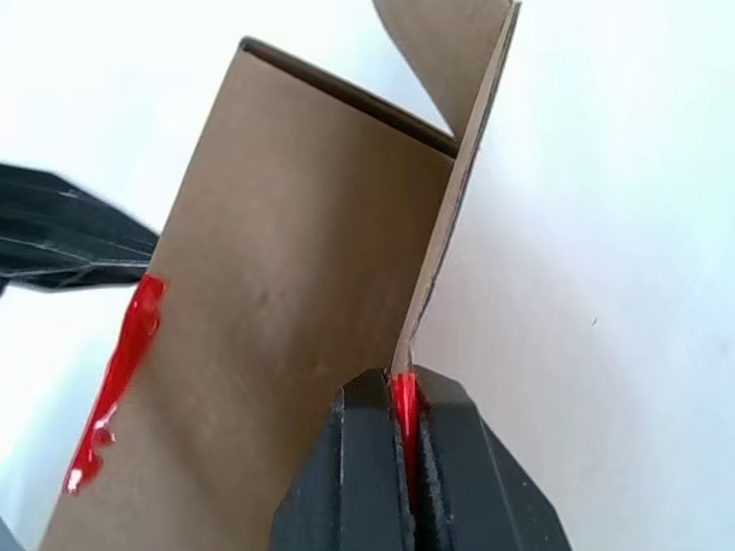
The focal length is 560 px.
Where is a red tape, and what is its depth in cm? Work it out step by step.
Location: (140, 319)
Edge pixels: (79, 492), (157, 278)
Apparent span = √((157 - 79)² + (492 - 278)²) = 228 px
True span ≈ 4.7 cm
Depth = focal length · true span / apparent span = 560 · 4.7 / 228 = 11.5 cm
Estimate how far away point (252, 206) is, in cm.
12.4
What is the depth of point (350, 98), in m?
0.128
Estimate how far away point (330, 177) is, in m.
0.126
